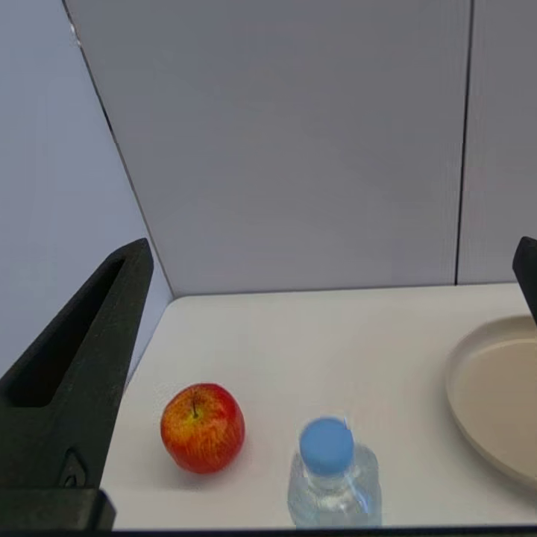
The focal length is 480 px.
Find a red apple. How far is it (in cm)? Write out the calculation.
Location: (201, 422)
Endpoints: (178, 394), (228, 462)
Size in the image = sqrt((228 - 178)**2 + (462 - 394)**2) = 84 px
Actual size ~ 8.1 cm
Distance from the camera = focal length * actual size / size in the image = 480 * 8.1 / 84 = 46.3 cm
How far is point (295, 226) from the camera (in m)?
0.64
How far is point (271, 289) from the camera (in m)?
0.70
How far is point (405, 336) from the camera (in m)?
0.59
